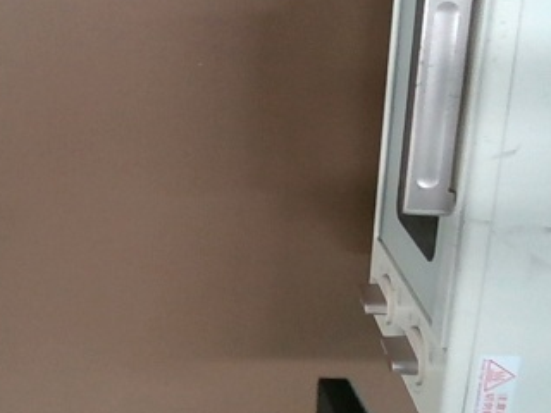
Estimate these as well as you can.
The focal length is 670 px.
Where in the image do you see the oven door, and how far from the camera (in centimetres)?
Answer:
(434, 90), 36 cm
Length of the straight line joining the spot at pixel (42, 9) and the spot at pixel (350, 343)? Roughly is fine.
Answer:
about 40 cm
How far do you reckon the spot at pixel (470, 12) is from the spot at pixel (538, 26)? Roughly is fine.
Answer:
about 3 cm
